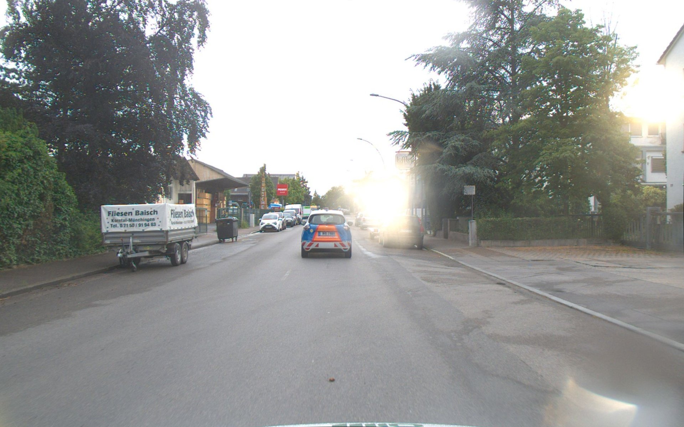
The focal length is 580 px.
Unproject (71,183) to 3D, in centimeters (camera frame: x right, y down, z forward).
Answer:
(-1016, -93, 2118)

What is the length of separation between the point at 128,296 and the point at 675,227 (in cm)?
2367

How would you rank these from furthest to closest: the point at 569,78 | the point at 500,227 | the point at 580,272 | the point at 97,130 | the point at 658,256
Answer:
the point at 569,78
the point at 500,227
the point at 97,130
the point at 658,256
the point at 580,272

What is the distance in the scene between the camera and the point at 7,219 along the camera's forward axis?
14742mm

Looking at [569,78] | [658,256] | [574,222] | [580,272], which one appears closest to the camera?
[580,272]

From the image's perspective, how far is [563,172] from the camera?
24.3 meters

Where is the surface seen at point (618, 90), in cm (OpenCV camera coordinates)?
(1360, -571, 2886)

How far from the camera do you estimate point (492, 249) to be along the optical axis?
23.1 m

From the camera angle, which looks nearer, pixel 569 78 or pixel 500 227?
pixel 500 227

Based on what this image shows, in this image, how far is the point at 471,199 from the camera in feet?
90.1

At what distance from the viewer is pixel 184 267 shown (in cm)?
1724

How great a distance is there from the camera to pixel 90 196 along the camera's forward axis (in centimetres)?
2128

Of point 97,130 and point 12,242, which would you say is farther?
point 97,130

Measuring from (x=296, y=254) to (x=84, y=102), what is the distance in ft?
35.4

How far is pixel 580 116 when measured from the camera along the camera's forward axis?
2380cm

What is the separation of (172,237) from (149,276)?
1.71 metres

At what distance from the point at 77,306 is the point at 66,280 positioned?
398cm

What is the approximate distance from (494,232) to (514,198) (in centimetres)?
572

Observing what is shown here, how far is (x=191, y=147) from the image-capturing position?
2373 centimetres

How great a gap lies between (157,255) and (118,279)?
2.16 meters

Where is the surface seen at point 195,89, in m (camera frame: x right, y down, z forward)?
(-6.76, -5.12, 25.55)

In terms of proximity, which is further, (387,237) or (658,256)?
(387,237)

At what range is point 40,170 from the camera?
1587cm
